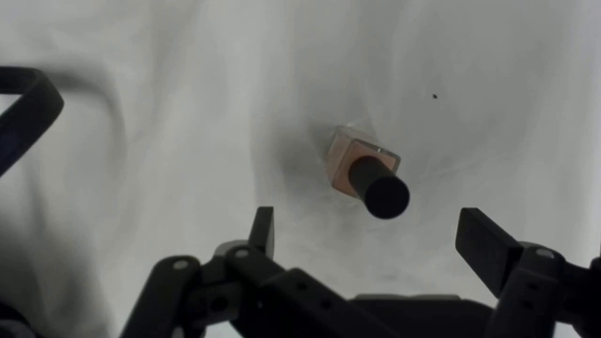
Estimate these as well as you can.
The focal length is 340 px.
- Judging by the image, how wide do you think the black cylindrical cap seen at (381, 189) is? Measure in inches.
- roughly 0.6 in
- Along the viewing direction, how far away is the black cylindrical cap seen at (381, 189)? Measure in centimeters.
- roughly 12.8 cm
